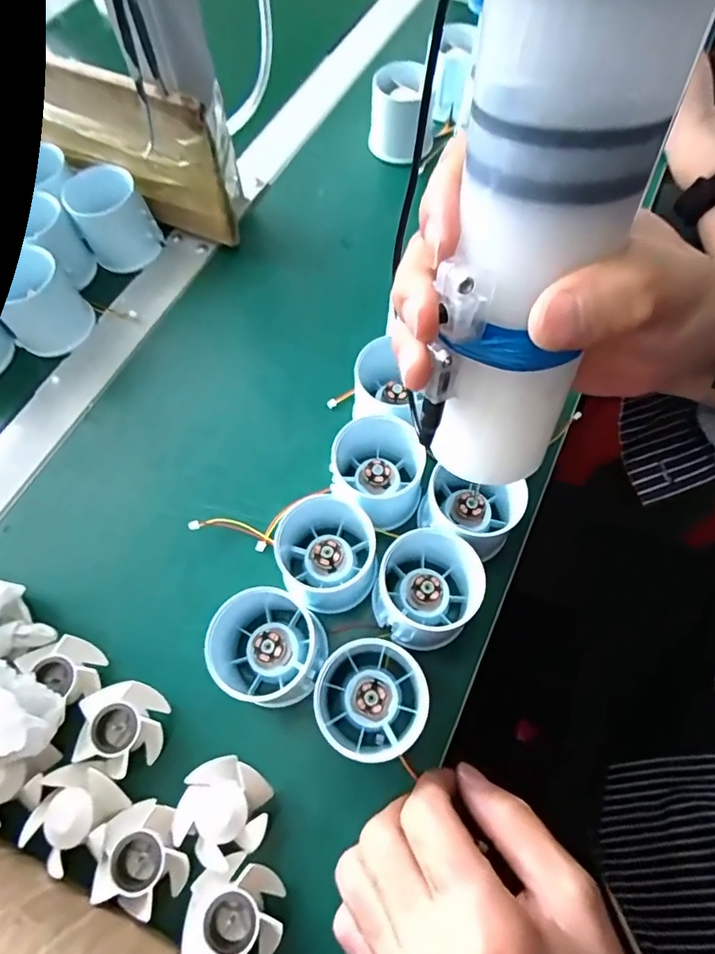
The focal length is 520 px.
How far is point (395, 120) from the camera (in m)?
0.413
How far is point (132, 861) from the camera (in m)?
0.232
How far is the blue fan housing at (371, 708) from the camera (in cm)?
26.9
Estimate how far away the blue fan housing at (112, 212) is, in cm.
39.6
